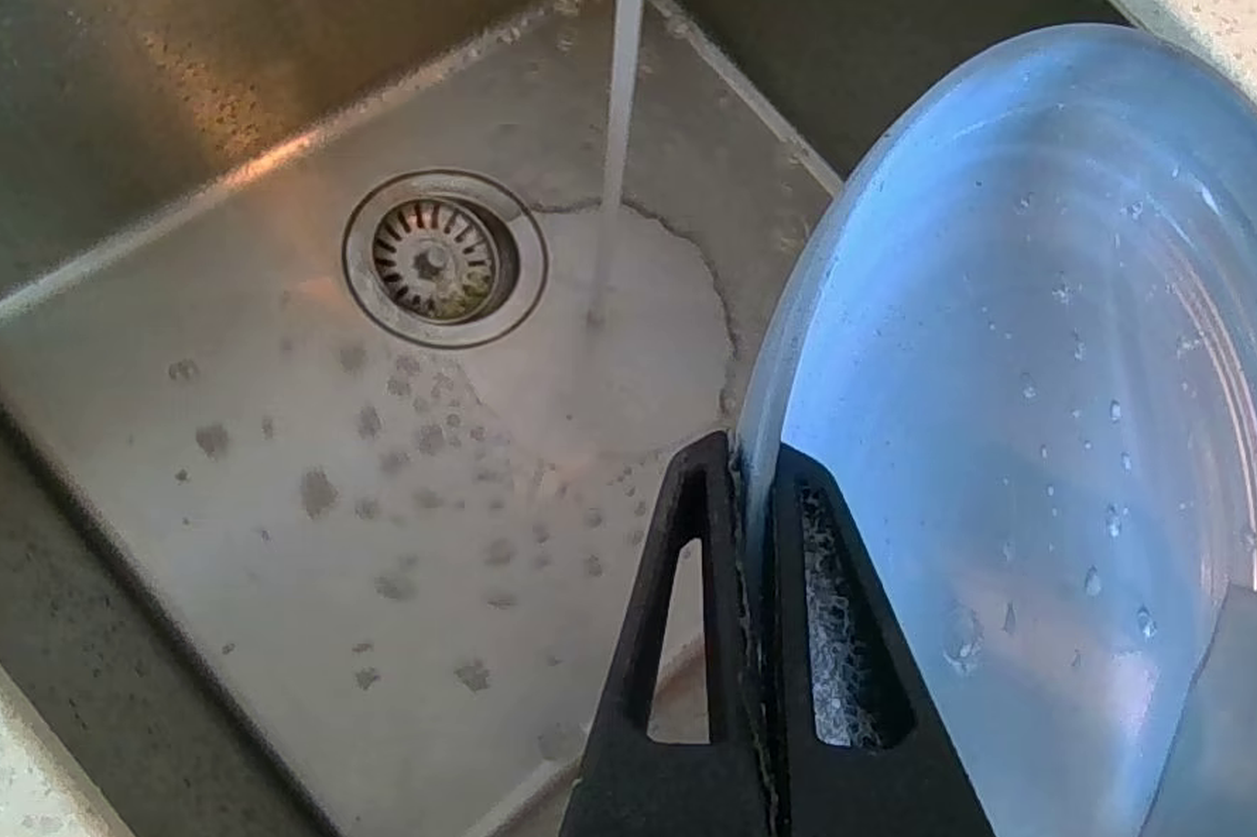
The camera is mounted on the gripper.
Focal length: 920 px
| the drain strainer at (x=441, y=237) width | 0.124 metres |
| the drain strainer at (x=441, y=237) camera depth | 0.584 metres |
